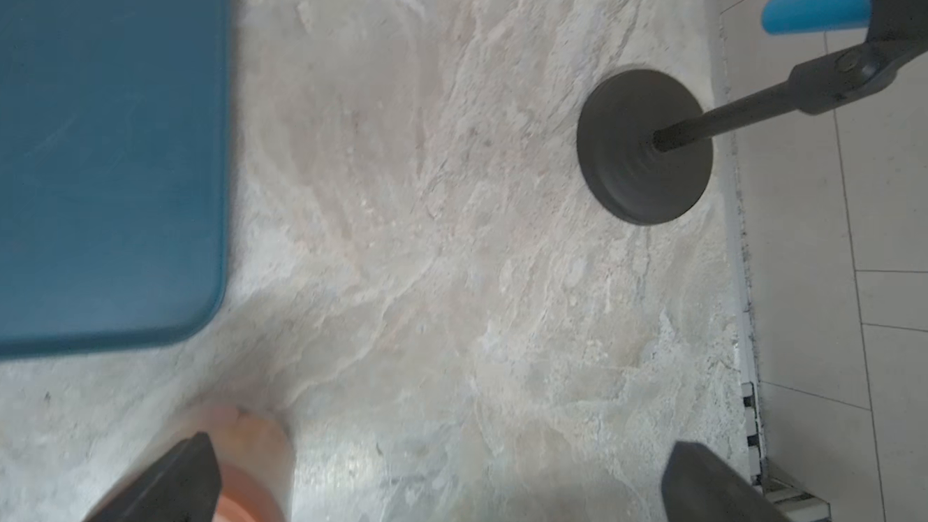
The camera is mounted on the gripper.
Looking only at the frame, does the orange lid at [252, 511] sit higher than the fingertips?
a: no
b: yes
a
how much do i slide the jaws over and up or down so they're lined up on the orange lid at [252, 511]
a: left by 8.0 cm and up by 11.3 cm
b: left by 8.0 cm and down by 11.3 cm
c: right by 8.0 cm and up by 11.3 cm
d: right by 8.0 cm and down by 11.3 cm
b
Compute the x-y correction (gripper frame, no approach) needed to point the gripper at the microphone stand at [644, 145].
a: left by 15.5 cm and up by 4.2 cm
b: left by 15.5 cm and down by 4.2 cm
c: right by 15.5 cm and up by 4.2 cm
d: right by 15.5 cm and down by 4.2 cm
d
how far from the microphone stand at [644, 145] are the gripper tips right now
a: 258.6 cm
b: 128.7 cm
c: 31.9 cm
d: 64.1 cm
c
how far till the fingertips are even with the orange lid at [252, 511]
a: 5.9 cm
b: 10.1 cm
a
